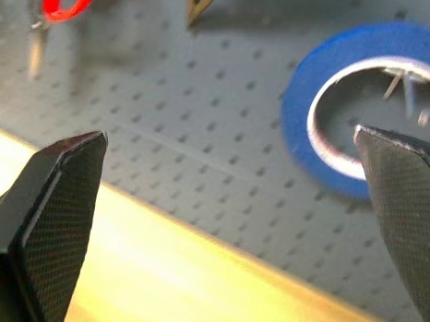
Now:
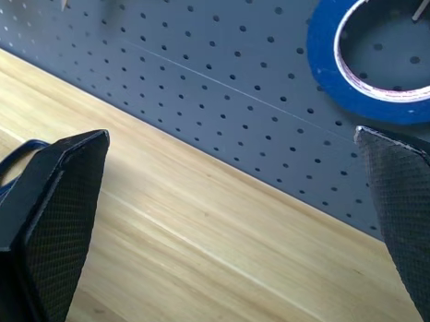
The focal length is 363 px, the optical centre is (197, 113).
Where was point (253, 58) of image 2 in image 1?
[226, 132]
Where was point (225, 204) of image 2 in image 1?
[204, 287]
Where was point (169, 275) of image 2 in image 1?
out of view
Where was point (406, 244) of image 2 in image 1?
on the gripper
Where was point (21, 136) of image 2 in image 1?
out of view
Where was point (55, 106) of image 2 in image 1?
hidden
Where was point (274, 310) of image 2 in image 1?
out of view
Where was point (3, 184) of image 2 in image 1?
out of view
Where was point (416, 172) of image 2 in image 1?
on the gripper
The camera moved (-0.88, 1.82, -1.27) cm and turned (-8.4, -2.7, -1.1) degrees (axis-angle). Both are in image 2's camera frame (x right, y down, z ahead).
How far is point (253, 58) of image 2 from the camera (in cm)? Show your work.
Same point in image 1: (226, 132)
Lens distortion: small
Corrected for the turn = (226, 132) rotated by (8.4, 2.7, 1.1) degrees = (244, 79)
Disparity in y = 79 − 58 = 21 px
Pixels from centre = 79 − 113 = -34 px
Depth = (focal length × move down − pixels from centre × move ahead) ÷ disparity = (363 × 1.82 − (-34) × (-1.27)) ÷ 21 = (660.66 − 43.18) ÷ 21 = 617.48 ÷ 21 = 29.4 cm
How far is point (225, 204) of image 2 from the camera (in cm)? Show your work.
Same point in image 1: (204, 287)
Lens distortion: small
Corrected for the turn = (204, 287) rotated by (8.4, 2.7, 1.1) degrees = (218, 226)
Disparity in y = 226 − 204 = 22 px
Pixels from centre = 226 − 113 = 113 px
Depth = (focal length × move down − pixels from centre × move ahead) ÷ disparity = (363 × 1.82 − 113 × (-1.27)) ÷ 22 = (660.66 − (-143.51)) ÷ 22 = 804.17 ÷ 22 = 36.6 cm
